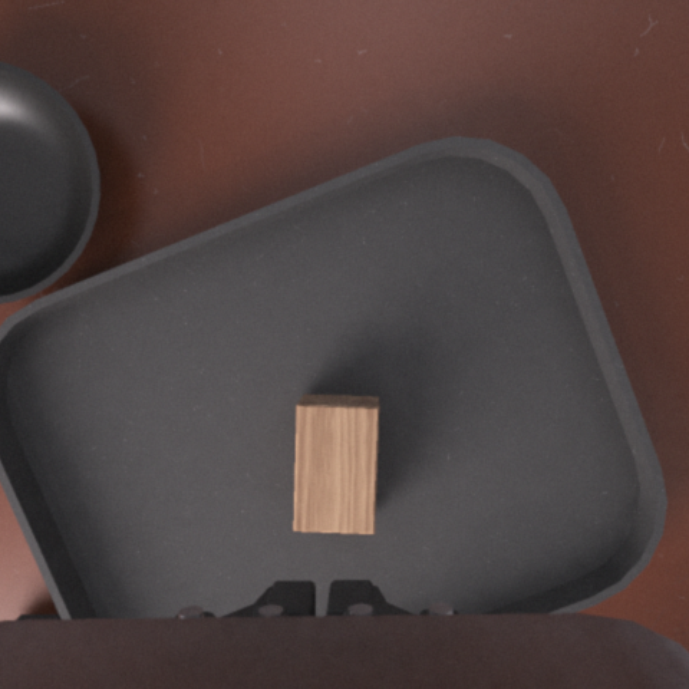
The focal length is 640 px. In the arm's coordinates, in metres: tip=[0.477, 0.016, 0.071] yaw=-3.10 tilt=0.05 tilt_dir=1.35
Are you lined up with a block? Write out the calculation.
Block: pixel (336, 464)
Where the gripper would land: (346, 465)
Offset right in the image ≈ -0.004 m
Offset up in the image ≈ 0.001 m
Image right, in the arm's axes = (cos(yaw), sin(yaw)) = (cos(-3.10), sin(-3.10)) = (-0.999, -0.042)
Image up, in the arm's axes = (-sin(yaw), cos(yaw)) = (0.042, -0.999)
Move = offset right × image right + offset up × image up = -0.004 × (-0.999, -0.042) + 0.001 × (0.042, -0.999) = (0.004, -0.001) m
Goal = tip + move = (0.477, 0.016) + (0.004, -0.001) = (0.481, 0.015) m
Distance to move = √(0.004² + (-0.001)²) = 0.004 m
Lined up (within 0.02 m)? 0.004 < 0.02, so yes
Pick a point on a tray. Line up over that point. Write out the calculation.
Tray: pixel (342, 300)
Where the gripper would land: (346, 465)
Offset right in the image ≈ -0.001 m
Offset up in the image ≈ 0.066 m
Image right, in the arm's axes = (cos(yaw), sin(yaw)) = (cos(-3.10), sin(-3.10)) = (-0.999, -0.042)
Image up, in the arm's axes = (-sin(yaw), cos(yaw)) = (0.042, -0.999)
Move = offset right × image right + offset up × image up = -0.001 × (-0.999, -0.042) + 0.066 × (0.042, -0.999) = (0.004, -0.066) m
Goal = tip + move = (0.477, 0.016) + (0.004, -0.066) = (0.481, -0.050) m
Distance to move = √(0.004² + (-0.066)²) = 0.066 m
Lined up to begin with (within 0.02 m)? 0.066 ≥ 0.02, so no
